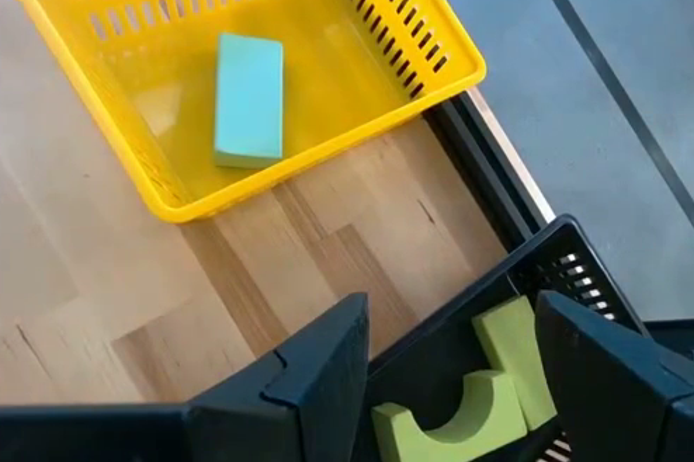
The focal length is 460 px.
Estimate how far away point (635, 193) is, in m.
1.51
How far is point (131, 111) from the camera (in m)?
0.20
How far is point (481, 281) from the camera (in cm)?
18.9
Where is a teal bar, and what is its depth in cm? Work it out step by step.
Pixel: (249, 99)
Edges: (217, 99), (283, 99)
Apparent size = 283 - 217 = 66 px
True size ≈ 2.9 cm
Distance from the camera = focal length * true size / apparent size = 460 * 2.9 / 66 = 20.2 cm
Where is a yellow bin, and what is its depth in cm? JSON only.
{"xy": [377, 63], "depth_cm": 25.4}
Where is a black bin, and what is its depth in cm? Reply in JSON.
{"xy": [573, 282], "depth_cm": 22.9}
